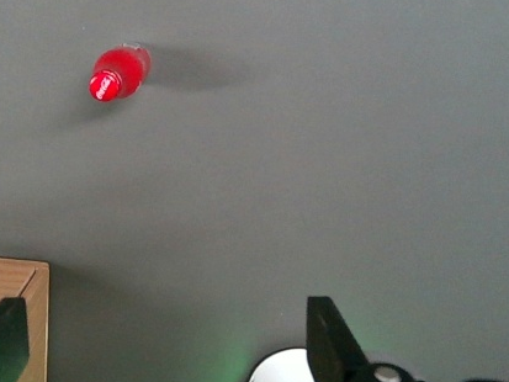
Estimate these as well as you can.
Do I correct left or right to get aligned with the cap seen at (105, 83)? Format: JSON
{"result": "left"}
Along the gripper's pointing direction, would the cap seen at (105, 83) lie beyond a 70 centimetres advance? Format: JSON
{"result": false}
